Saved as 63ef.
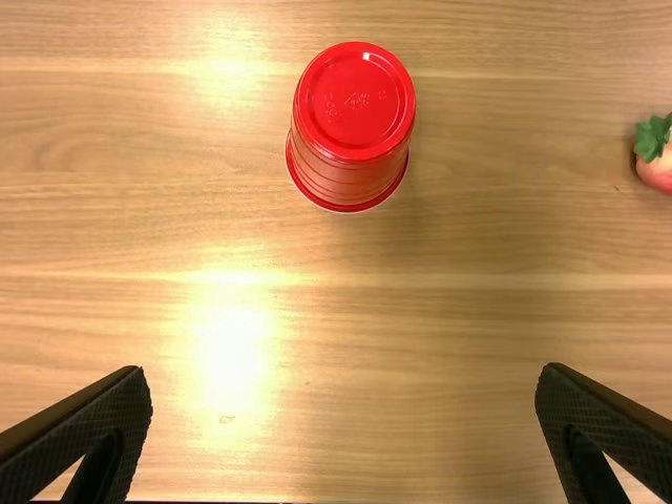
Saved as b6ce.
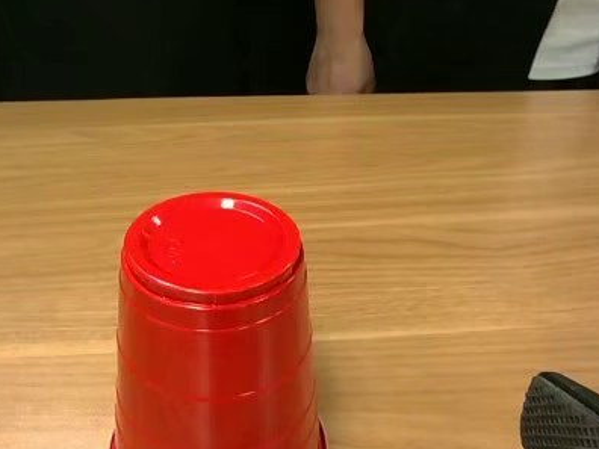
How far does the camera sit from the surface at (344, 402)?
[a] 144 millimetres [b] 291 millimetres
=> b
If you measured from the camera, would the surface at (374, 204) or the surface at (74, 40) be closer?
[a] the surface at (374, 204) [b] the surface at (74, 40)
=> a
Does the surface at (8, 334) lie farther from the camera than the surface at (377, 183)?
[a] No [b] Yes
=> a
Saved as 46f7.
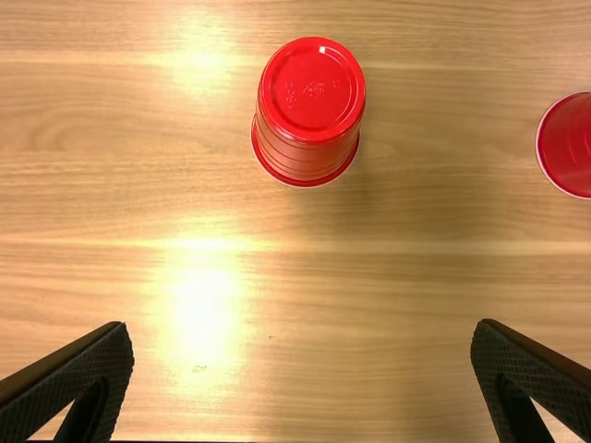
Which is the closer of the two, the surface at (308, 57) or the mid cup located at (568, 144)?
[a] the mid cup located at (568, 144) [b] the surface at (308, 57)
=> b
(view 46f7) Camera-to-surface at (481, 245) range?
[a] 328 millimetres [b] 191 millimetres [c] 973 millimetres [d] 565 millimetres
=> a
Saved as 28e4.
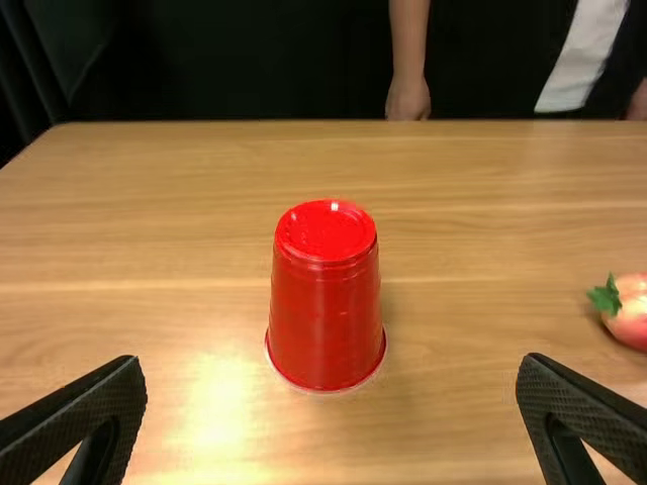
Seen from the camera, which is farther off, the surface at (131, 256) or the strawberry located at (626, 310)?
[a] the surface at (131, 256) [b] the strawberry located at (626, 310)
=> a
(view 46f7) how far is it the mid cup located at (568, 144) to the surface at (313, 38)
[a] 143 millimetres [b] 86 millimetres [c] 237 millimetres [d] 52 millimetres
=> c
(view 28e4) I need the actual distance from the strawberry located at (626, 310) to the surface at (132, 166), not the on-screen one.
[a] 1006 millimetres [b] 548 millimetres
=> b
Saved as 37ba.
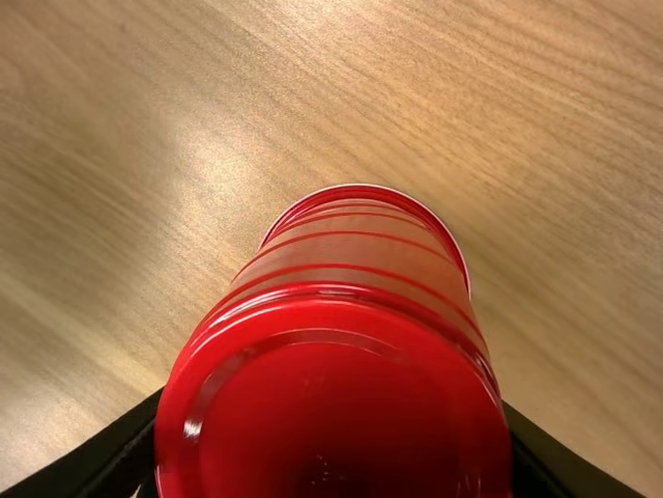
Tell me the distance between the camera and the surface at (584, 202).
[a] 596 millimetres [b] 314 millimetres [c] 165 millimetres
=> c
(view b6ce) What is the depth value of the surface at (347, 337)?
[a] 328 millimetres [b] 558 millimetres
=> a
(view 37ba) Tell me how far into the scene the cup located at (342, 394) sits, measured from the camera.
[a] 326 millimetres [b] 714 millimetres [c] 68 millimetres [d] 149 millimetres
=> c
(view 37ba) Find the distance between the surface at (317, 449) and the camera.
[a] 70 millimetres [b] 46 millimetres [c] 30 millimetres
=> a
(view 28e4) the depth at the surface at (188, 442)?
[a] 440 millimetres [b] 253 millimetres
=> b
